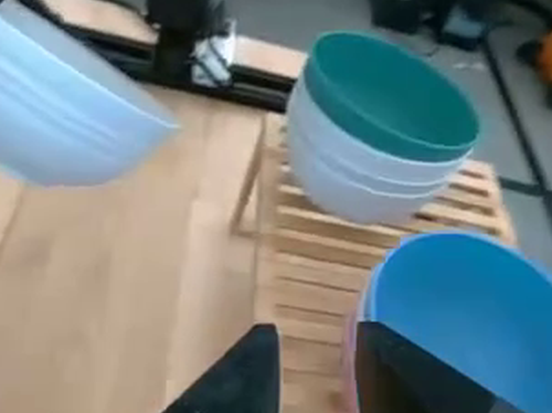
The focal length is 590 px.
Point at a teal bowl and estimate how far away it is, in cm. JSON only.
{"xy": [382, 94], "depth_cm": 52.5}
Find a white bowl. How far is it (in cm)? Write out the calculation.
Pixel: (350, 152)
Edge pixels: (288, 108), (444, 183)
Span in the image = sqrt((444 - 288)^2 + (183 - 108)^2) = 173 px
True span ≈ 13.3 cm
Distance = focal length * true span / span in the image = 590 * 13.3 / 173 = 45.4 cm
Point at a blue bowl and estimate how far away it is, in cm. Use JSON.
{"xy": [459, 293], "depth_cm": 40.3}
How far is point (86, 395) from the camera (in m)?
0.537
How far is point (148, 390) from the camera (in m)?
0.555
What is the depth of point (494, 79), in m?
2.942
